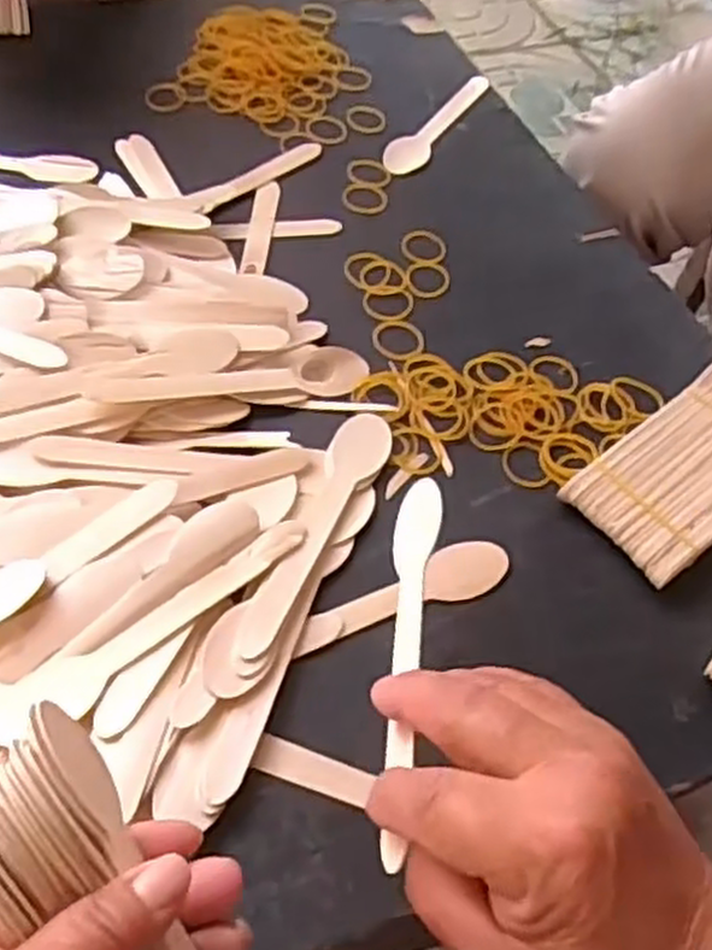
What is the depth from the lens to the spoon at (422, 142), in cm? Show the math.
Edges: (385, 170), (490, 86)
Real size parallel to the image plane ≈ 9.7 cm
Apparent size = √((490 − 385)² + (170 − 86)²) = 134 px
Focal length ≈ 900 px
Depth = focal length × real size ÷ apparent size = 900 × 9.7 ÷ 134 = 65.1 cm
